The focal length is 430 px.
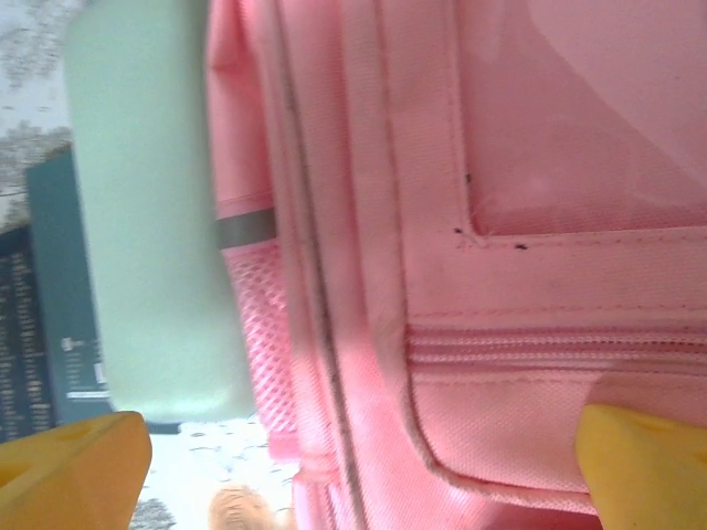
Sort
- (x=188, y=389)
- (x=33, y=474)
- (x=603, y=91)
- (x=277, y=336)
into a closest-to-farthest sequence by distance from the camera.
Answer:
(x=33, y=474) → (x=603, y=91) → (x=277, y=336) → (x=188, y=389)

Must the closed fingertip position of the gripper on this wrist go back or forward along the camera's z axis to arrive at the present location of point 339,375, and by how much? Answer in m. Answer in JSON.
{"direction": "forward", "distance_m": 0.019}

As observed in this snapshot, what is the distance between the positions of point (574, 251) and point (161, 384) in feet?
0.452

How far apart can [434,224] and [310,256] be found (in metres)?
0.032

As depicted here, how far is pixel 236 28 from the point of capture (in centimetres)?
11.7

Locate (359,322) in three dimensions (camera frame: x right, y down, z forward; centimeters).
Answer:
(0.1, 1.5, 11.0)

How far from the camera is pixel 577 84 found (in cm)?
9.0

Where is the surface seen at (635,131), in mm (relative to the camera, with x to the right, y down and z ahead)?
(56, -27, 86)

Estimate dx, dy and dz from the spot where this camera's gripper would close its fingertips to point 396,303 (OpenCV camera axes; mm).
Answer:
(8, -26, 10)

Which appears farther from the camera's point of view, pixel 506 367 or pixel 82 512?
pixel 506 367

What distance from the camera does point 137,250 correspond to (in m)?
0.154

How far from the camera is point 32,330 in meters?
0.253

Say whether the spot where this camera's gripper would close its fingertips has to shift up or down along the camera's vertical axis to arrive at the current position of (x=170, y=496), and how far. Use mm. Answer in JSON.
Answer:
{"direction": "down", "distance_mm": 85}

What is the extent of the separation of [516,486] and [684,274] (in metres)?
0.057

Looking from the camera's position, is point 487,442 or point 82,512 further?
point 487,442

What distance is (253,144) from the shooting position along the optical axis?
4.77 inches

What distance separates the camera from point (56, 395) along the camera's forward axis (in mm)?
245

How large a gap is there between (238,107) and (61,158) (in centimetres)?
16.5

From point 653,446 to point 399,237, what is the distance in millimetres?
62

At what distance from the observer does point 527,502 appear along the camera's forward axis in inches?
3.69

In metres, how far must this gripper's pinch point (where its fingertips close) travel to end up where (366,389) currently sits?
0.018

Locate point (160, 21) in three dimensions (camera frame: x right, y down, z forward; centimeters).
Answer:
(-6.9, -8.5, 15.0)

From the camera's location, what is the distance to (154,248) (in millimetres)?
150

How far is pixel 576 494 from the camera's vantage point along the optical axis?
0.294 feet

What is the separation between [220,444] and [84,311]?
0.331 feet

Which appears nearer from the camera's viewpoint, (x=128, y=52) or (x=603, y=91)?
(x=603, y=91)

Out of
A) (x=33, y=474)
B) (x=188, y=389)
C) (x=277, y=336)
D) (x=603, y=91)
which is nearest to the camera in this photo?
(x=33, y=474)
